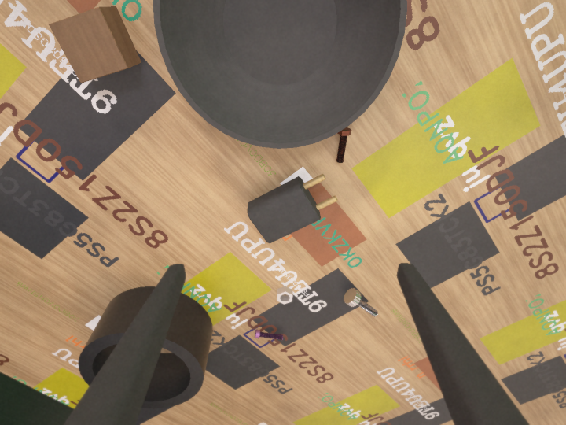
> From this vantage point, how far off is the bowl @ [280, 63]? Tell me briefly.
Depth: 20.2 cm.
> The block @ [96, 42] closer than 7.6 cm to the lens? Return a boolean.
False
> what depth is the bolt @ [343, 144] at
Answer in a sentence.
The camera is 22.6 cm from the bolt @ [343, 144].
